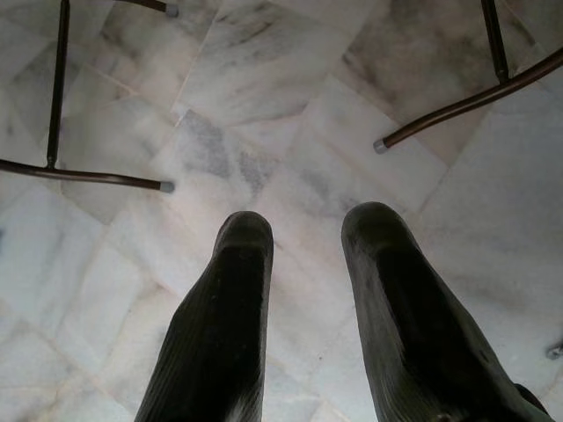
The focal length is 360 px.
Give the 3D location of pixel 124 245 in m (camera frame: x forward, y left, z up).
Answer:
(0.836, 0.365, -0.078)

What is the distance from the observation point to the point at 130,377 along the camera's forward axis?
781mm

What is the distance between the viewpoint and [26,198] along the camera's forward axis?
3.035 ft

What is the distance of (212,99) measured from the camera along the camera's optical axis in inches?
33.69

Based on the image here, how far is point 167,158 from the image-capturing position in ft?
2.793

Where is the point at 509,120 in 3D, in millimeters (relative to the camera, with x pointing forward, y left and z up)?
(688, -429, 173)

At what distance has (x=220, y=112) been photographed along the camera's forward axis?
33.21 inches

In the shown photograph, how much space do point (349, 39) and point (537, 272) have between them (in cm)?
60.1

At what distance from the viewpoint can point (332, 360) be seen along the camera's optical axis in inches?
26.95

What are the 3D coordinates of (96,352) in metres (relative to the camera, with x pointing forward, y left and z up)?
(0.811, 0.416, -0.314)

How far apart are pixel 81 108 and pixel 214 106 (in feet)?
1.211

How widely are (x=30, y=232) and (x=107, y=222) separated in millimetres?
221

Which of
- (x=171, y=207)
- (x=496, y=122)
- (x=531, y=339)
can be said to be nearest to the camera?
(x=531, y=339)

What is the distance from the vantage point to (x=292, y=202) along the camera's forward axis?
0.758 meters

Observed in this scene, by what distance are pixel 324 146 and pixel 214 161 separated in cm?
24.9

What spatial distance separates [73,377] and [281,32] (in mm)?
920

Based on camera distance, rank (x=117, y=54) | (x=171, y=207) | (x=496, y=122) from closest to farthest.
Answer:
1. (x=496, y=122)
2. (x=171, y=207)
3. (x=117, y=54)

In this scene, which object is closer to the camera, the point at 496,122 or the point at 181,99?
the point at 496,122

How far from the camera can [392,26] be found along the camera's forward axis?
79.3 centimetres

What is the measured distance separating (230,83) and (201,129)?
0.131 meters

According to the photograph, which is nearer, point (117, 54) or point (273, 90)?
point (273, 90)

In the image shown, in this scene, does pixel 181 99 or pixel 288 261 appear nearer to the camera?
pixel 288 261

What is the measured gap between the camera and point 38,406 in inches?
32.48
